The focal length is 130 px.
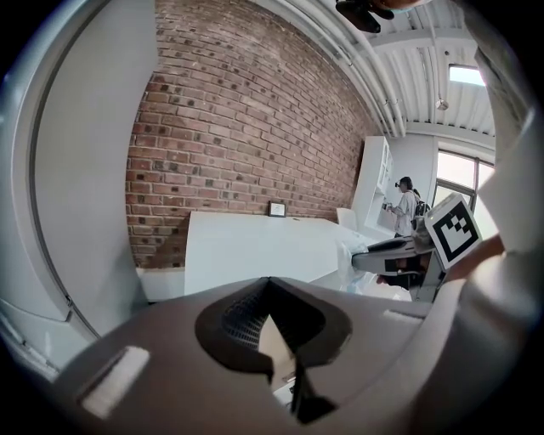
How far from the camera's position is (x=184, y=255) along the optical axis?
2.370 ft

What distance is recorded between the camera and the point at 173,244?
665 millimetres

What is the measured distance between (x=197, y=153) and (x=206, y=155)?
0.047m

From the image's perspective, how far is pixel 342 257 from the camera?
0.197 metres

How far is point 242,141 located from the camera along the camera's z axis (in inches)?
27.44

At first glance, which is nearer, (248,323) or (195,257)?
(248,323)

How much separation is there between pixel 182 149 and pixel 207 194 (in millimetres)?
279

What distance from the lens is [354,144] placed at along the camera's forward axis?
1361 millimetres

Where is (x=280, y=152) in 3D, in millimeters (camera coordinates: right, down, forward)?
(71, -467, 855)

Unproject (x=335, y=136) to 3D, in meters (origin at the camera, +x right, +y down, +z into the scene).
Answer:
(0.679, -0.848, 1.118)

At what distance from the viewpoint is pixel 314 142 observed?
3.267ft

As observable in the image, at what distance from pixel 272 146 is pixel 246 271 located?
800mm

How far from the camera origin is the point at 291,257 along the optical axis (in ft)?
1.493

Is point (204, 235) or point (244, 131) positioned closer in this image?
point (204, 235)

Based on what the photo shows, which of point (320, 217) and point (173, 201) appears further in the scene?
point (320, 217)

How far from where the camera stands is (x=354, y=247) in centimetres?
19.3

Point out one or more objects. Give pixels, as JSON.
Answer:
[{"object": "person", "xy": [406, 205]}]

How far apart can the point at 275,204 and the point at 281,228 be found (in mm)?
265
